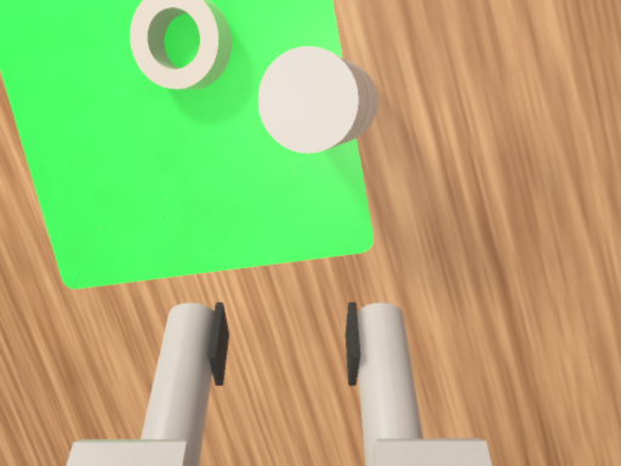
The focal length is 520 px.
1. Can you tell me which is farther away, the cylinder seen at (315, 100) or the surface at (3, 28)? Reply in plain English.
I'd go with the surface at (3, 28).
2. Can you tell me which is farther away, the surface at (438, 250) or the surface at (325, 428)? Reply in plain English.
I'd go with the surface at (325, 428).
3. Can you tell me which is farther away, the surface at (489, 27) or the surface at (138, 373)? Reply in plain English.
I'd go with the surface at (138, 373).
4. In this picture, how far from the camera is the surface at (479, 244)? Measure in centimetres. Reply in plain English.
Looks like 28.9 cm.
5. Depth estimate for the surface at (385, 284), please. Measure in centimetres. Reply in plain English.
30.7 cm or so.
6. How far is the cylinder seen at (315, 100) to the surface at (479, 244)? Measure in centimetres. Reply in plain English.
Looks like 13.1 cm.
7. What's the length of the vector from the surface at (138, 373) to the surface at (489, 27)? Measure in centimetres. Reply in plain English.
Around 31.2 cm.
